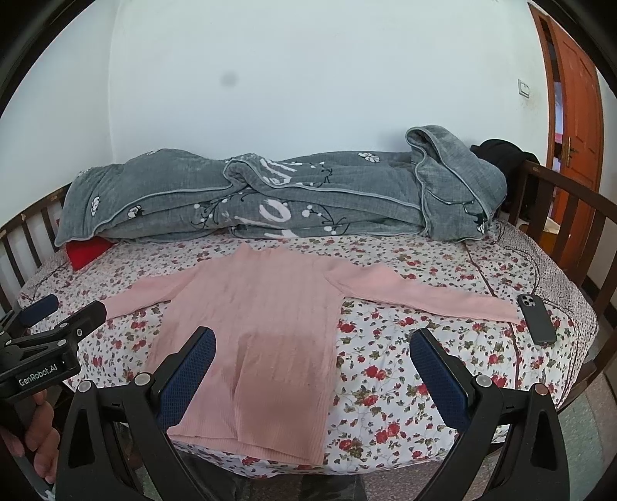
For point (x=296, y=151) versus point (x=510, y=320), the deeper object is point (x=296, y=151).
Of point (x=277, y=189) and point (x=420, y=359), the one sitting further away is point (x=277, y=189).
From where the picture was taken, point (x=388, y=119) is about 0.825 metres away.
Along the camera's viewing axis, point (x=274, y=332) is 0.382 metres out.
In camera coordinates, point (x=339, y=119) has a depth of 0.840 metres.
